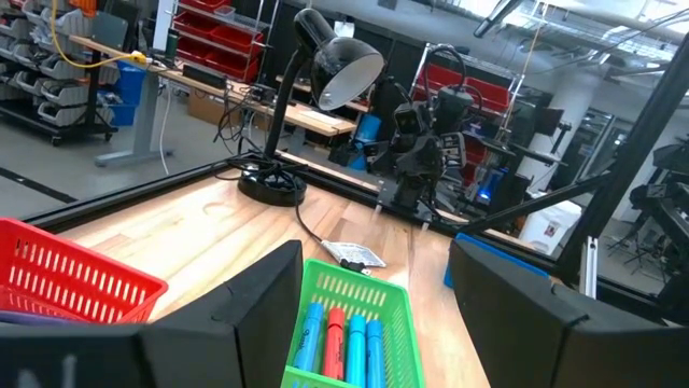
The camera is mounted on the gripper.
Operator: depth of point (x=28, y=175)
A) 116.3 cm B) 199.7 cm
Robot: B) 199.7 cm
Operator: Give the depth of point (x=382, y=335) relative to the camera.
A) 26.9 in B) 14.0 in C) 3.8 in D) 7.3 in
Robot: B) 14.0 in
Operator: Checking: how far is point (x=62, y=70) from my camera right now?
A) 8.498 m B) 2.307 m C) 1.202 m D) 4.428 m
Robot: B) 2.307 m
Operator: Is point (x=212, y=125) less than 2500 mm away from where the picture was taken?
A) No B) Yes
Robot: A) No
